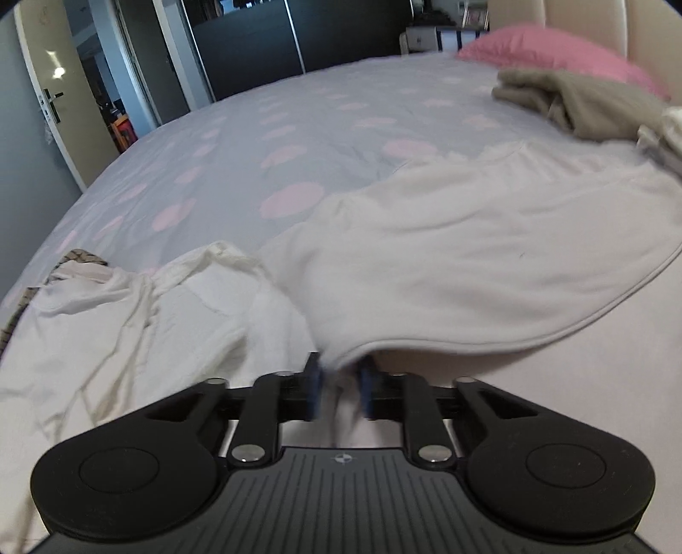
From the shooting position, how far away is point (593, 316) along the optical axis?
160 mm

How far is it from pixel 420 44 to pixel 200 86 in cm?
155.9

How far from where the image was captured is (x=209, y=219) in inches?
13.81

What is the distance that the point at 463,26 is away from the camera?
4.347 ft

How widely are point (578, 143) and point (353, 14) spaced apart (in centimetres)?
222.0

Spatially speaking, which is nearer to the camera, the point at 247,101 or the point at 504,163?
the point at 504,163

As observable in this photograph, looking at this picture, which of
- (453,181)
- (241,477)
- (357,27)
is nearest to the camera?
(241,477)

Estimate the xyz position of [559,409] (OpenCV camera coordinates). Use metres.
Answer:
(0.117, 0.068, 0.133)

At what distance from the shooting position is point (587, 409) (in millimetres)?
127

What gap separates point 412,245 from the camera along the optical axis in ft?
0.727

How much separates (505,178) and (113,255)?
0.497 metres

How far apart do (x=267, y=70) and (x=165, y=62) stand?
73.15 inches

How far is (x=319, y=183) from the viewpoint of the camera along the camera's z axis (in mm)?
355

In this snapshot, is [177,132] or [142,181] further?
[177,132]

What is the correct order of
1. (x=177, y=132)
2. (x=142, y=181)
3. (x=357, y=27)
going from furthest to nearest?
(x=357, y=27), (x=177, y=132), (x=142, y=181)

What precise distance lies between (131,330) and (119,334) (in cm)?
1.2

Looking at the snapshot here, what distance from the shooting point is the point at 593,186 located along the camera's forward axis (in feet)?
0.841

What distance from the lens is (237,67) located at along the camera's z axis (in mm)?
1840

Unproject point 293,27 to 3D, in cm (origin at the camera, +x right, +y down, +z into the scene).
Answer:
(-36.2, -184.5, 169.9)

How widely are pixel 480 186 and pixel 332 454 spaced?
0.985 ft

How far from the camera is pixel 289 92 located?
2.945 ft

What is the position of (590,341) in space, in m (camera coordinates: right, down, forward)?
(0.154, 0.036, 0.152)

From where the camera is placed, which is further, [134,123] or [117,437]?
[134,123]
